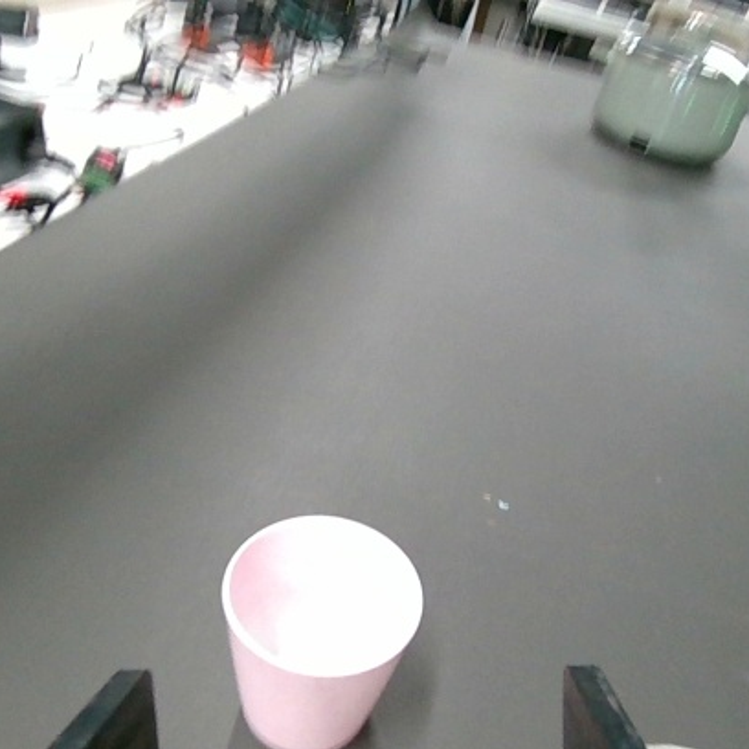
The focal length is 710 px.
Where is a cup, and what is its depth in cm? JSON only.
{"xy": [322, 595], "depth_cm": 31.3}
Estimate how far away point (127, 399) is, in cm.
46.0
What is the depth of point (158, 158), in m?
0.786
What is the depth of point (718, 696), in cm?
36.3
